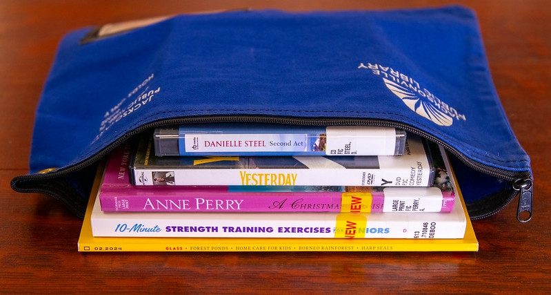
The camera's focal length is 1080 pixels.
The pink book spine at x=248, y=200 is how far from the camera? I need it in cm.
69.3

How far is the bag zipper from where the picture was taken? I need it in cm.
69.9

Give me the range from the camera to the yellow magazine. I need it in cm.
69.6

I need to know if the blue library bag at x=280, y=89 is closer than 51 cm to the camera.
no

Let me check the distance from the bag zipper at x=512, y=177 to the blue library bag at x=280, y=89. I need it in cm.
16.2

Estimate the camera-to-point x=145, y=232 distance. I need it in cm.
69.9

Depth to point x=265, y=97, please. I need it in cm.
69.7

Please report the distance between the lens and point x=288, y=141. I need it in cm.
68.2

